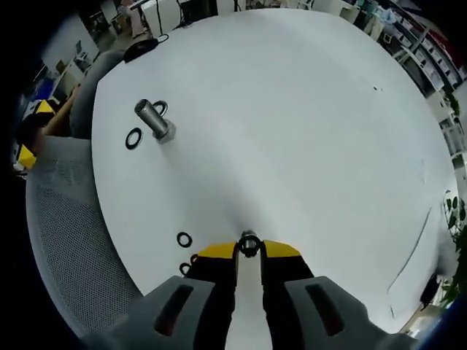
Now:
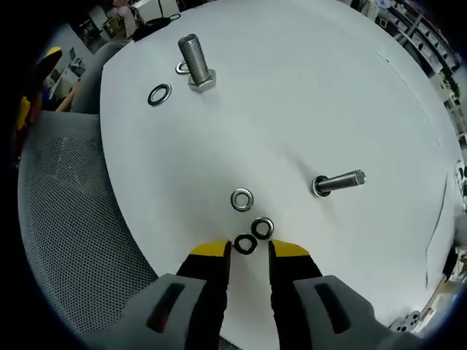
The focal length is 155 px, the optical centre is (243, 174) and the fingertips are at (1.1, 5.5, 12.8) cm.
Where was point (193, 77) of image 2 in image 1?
[155, 132]
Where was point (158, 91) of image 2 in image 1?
[133, 135]
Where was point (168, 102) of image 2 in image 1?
[140, 148]
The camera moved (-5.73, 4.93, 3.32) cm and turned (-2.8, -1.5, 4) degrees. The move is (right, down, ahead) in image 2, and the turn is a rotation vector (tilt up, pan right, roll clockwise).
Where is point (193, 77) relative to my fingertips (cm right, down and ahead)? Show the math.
Match in image 1: (155, 132)
Lens distortion: too large to triangulate
Depth by eye ~ 13.5 cm
Right of the camera ~ -5.3 cm
Down from the camera ~ -10.3 cm
From the fingertips = (right, down, depth) - fingertips = (-5.3, -10.3, 13.5) - (1.1, 5.5, 12.8) = (-6.4, -15.8, 0.7) cm
Between the fingers? no
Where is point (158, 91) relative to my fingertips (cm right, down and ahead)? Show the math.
Match in image 1: (133, 135)
Lens distortion: too large to triangulate
Depth by eye ~ 15.8 cm
Right of the camera ~ -11.0 cm
Down from the camera ~ -10.8 cm
From the fingertips = (right, down, depth) - fingertips = (-11.0, -10.8, 15.8) - (1.1, 5.5, 12.8) = (-12.1, -16.3, 3.0) cm
Between the fingers? no
